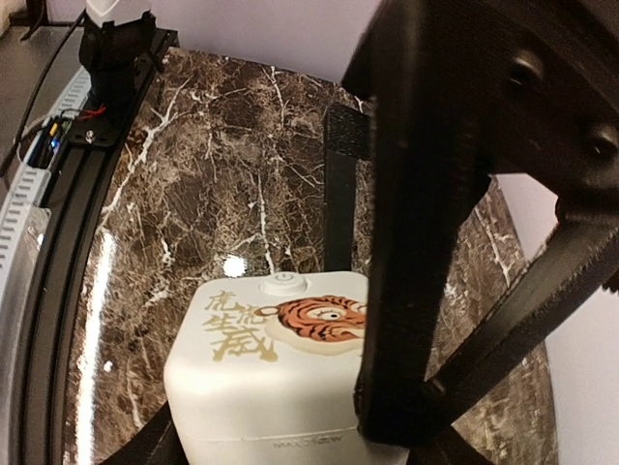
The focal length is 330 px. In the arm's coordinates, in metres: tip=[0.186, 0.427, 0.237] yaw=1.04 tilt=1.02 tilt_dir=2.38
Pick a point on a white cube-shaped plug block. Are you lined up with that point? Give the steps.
White cube-shaped plug block: pixel (266, 372)
Spot straight below the gripper: (301, 401)
Gap right in the image ~ -0.021 m
Gap up in the image ~ 0.004 m
Image right, in the arm's axes = (cos(yaw), sin(yaw)) = (cos(1.04), sin(1.04)) = (0.506, 0.862)
Image up, in the arm's axes = (-sin(yaw), cos(yaw)) = (-0.862, 0.506)
Move = gap right * image right + gap up * image up = -0.021 * (0.506, 0.862) + 0.004 * (-0.862, 0.506) = (-0.014, -0.016) m
New position = tip + move = (0.186, 0.427) + (-0.014, -0.016) = (0.172, 0.411) m
Length of the move = sqrt((-0.014)**2 + (-0.016)**2) = 0.021 m
Lined up (within 0.02 m)? 0.021 >= 0.02, so no
